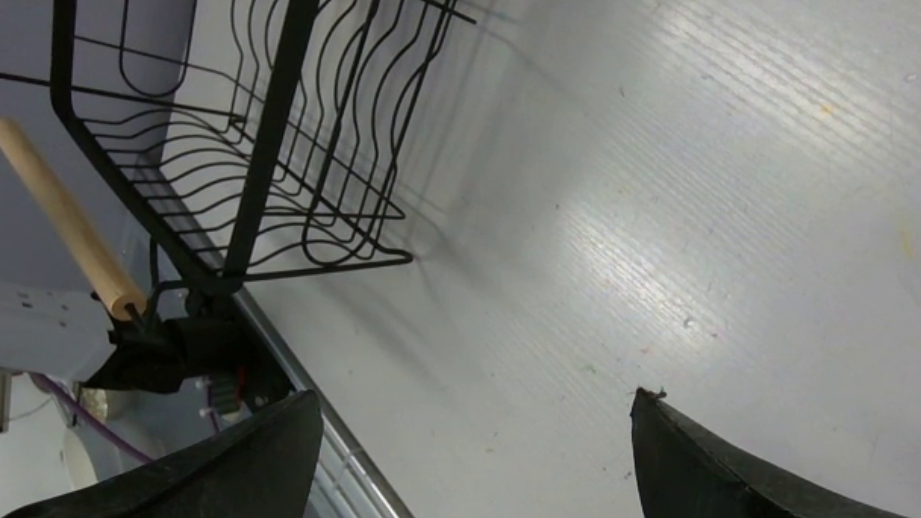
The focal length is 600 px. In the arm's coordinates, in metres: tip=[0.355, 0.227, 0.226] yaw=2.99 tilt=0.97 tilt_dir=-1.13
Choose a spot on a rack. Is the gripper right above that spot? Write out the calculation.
Rack: pixel (273, 126)
Where the gripper would land: (741, 328)
Error right in the picture ≈ -0.182 m
Error up in the picture ≈ 0.101 m
Picture right, in the arm's axes = (cos(yaw), sin(yaw)) = (cos(2.99), sin(2.99)) = (-0.989, 0.151)
Picture up, in the arm's axes = (-sin(yaw), cos(yaw)) = (-0.151, -0.989)
Move = error right * picture right + error up * picture up = -0.182 * (-0.989, 0.151) + 0.101 * (-0.151, -0.989) = (0.165, -0.127) m
Target = tip + move = (0.355, 0.227) + (0.165, -0.127) = (0.520, 0.100) m
Distance to move = sqrt(0.165^2 + (-0.127)^2) = 0.208 m
Lined up (within 0.02 m)? 0.208 >= 0.02, so no
